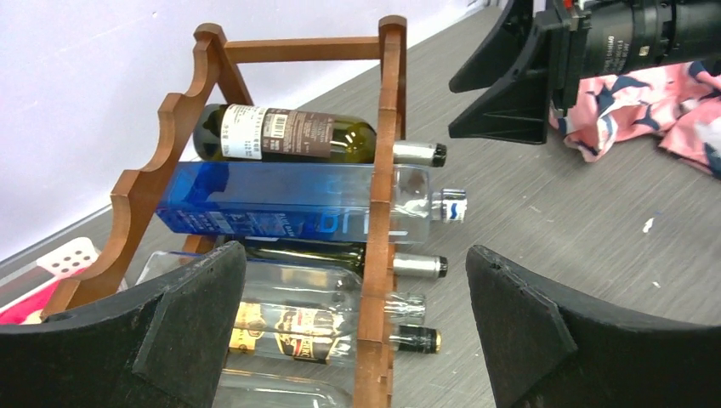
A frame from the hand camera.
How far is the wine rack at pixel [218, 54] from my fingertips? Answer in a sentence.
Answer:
The wine rack sits 0.364 meters from the gripper's fingertips.
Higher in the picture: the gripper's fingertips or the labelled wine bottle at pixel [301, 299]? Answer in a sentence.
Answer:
The gripper's fingertips are higher in the picture.
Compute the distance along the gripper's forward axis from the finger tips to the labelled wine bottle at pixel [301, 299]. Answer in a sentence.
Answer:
Along the gripper's pointing direction, the labelled wine bottle at pixel [301, 299] lies ahead of the fingertips by 0.074 meters.
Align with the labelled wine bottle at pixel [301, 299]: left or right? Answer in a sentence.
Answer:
Horizontally, the labelled wine bottle at pixel [301, 299] is offset from the gripper to the left.
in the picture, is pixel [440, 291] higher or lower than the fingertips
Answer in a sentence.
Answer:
In the picture, pixel [440, 291] appears lower than the fingertips.
